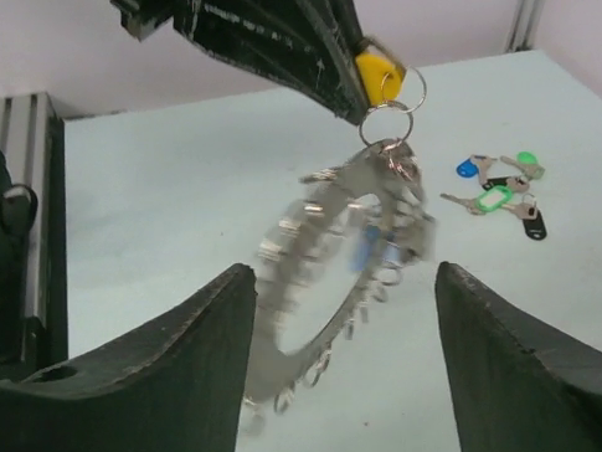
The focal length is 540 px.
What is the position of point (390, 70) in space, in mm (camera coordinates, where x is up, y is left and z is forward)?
(62, -36, 208)

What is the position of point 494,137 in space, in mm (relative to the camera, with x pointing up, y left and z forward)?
(111, -243, 649)

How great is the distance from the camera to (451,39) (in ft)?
2.724

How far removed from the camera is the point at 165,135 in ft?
2.149

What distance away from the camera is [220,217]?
555 mm

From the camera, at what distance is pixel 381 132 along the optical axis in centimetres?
65.8

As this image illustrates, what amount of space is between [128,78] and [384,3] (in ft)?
1.228

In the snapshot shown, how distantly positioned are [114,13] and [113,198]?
25.4 centimetres

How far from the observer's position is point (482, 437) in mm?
98

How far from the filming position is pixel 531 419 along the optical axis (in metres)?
0.072

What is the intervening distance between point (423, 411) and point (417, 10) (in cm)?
60.4

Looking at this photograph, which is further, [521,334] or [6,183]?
[6,183]

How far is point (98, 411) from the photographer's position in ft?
0.193

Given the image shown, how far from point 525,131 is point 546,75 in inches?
6.25

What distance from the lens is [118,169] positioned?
0.613 metres

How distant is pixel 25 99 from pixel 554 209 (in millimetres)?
658

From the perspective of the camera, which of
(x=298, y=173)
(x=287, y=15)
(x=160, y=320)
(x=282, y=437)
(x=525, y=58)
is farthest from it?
(x=525, y=58)

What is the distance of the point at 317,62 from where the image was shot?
0.706ft

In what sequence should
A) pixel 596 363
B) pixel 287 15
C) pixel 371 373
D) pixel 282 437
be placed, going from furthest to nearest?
1. pixel 371 373
2. pixel 282 437
3. pixel 287 15
4. pixel 596 363

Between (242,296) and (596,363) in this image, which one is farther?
(242,296)

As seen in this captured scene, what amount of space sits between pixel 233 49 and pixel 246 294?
0.124 metres

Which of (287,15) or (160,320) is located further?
(287,15)

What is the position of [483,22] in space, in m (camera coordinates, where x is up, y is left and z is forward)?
(0.327, -0.294, 0.827)
